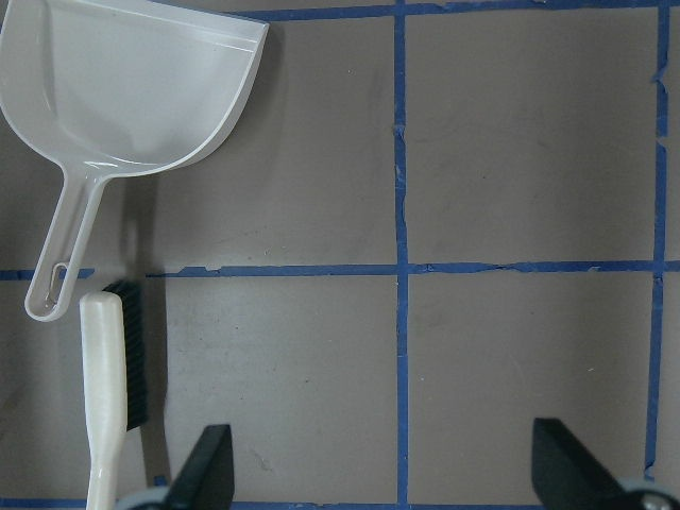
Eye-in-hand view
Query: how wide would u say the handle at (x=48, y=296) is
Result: roughly 3.0 cm
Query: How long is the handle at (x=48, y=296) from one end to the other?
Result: roughly 12.7 cm
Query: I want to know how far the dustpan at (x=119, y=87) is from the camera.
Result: roughly 46.6 cm
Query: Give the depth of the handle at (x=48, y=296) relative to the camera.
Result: roughly 40.3 cm
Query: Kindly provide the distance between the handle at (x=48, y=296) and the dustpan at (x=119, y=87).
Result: roughly 20.5 cm
